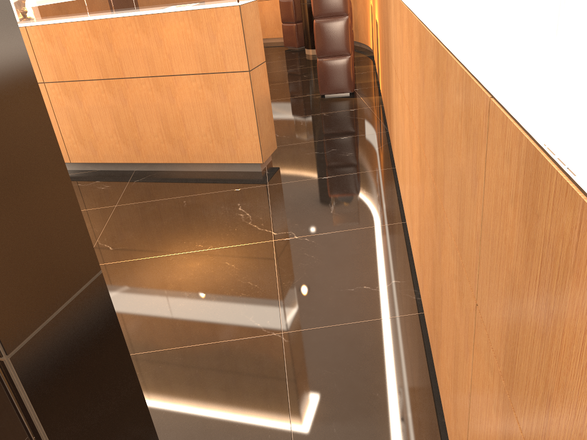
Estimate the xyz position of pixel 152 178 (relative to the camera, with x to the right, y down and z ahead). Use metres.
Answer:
(-1.36, -0.40, 4.92)

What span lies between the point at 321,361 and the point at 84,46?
372 centimetres

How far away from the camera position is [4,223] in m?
1.25

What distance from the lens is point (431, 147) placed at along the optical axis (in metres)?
1.94

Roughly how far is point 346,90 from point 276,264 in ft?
13.7

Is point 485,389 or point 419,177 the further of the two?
point 419,177

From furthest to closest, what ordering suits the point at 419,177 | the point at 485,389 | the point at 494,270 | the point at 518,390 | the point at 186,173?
1. the point at 186,173
2. the point at 419,177
3. the point at 485,389
4. the point at 494,270
5. the point at 518,390

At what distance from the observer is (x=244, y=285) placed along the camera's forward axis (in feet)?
10.2

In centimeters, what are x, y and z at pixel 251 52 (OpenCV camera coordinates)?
(-35, -141, 428)

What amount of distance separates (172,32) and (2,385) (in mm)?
3631

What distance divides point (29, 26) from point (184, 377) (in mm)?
3862

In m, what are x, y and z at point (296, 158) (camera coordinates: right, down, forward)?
(0.03, -0.60, 4.96)

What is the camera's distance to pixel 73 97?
4897mm

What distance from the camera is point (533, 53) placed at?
2.53 feet

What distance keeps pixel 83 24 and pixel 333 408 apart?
400 centimetres

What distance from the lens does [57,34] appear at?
463 cm

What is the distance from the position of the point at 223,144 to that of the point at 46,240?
3381 mm

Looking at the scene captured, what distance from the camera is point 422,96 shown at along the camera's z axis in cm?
215

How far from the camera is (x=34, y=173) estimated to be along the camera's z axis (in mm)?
1331

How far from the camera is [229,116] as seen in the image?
4.52 m

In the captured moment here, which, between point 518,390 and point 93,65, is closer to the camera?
point 518,390

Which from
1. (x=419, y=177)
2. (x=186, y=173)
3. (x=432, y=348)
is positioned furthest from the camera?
(x=186, y=173)

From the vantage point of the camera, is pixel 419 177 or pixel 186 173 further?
pixel 186 173
